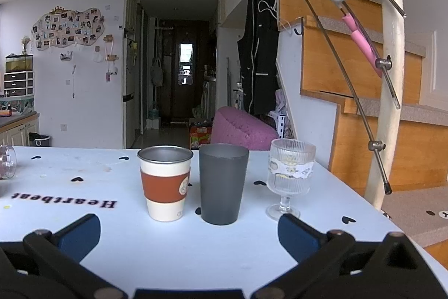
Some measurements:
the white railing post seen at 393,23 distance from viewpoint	0.402 metres
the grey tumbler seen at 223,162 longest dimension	0.127 metres
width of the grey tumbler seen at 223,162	0.065 metres
